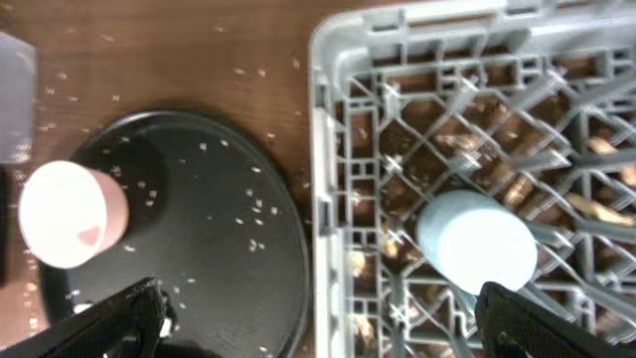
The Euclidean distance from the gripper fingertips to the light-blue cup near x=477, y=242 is 5.9in.
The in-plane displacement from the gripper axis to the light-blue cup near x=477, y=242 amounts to 4.0in to the right and 1.9in down.
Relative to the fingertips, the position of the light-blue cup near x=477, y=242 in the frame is higher.
